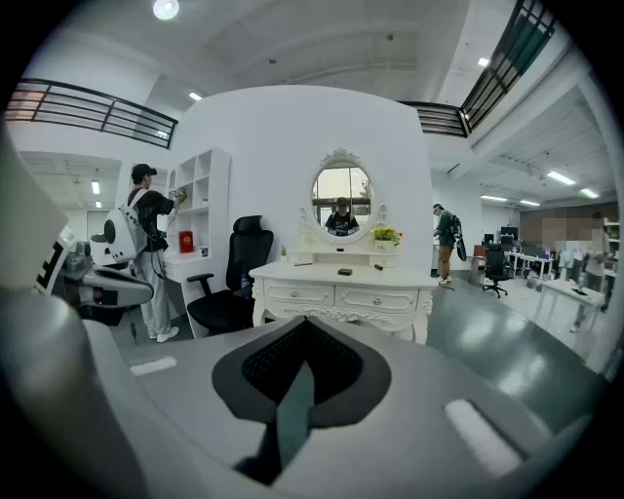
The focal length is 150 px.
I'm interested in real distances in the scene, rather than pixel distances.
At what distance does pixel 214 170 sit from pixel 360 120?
4.720 feet

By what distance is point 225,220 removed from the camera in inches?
57.34

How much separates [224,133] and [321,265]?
6.470ft

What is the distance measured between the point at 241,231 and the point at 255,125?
1.174 metres

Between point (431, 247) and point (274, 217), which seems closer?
point (431, 247)

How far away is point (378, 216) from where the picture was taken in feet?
3.148

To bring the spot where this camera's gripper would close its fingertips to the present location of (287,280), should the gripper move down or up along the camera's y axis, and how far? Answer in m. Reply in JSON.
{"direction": "down", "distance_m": 0.122}

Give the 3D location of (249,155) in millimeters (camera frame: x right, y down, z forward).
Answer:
(-632, -947, 1330)

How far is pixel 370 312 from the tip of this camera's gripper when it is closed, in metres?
0.674

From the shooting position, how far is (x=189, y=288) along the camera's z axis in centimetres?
104.6

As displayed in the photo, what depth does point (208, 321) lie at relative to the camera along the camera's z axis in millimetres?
800

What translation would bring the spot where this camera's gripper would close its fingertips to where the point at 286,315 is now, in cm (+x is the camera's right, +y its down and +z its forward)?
(-12.4, 32.8, 65.7)

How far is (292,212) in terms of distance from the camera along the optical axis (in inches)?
48.53

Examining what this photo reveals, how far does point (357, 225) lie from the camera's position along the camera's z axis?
1.054 metres

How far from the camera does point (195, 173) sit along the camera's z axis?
1276 mm

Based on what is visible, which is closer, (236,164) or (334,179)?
(334,179)

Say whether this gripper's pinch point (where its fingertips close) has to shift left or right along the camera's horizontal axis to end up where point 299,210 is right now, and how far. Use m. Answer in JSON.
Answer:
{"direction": "left", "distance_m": 0.077}

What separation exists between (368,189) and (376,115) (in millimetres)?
663

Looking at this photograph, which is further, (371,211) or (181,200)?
(181,200)

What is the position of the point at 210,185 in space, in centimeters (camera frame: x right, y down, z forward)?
(-98.3, -59.8, 123.2)

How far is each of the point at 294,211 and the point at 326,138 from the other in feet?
2.177

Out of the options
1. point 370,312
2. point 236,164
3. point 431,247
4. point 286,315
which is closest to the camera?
point 370,312

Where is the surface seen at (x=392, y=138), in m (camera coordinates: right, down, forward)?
(0.630, -0.820, 0.890)

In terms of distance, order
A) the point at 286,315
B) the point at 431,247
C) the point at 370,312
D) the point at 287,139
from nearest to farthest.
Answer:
the point at 370,312 < the point at 286,315 < the point at 431,247 < the point at 287,139

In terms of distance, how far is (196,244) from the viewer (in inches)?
64.86

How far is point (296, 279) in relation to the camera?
0.726 m

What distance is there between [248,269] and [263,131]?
1.386 metres
